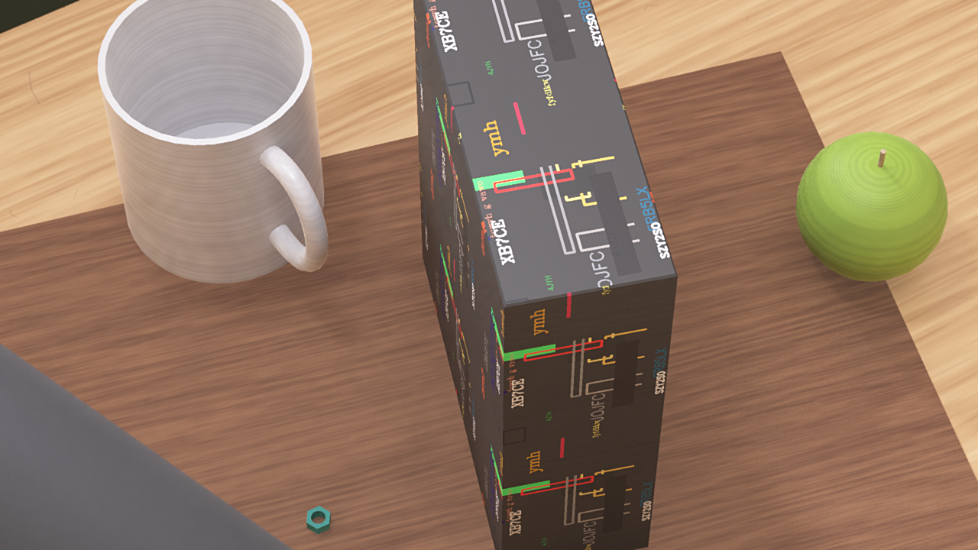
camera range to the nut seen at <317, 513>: 109.2 centimetres
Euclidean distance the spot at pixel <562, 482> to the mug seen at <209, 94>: 28.2 centimetres
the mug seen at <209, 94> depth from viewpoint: 118.9 centimetres
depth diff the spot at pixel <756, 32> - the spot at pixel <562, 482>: 22.3 centimetres
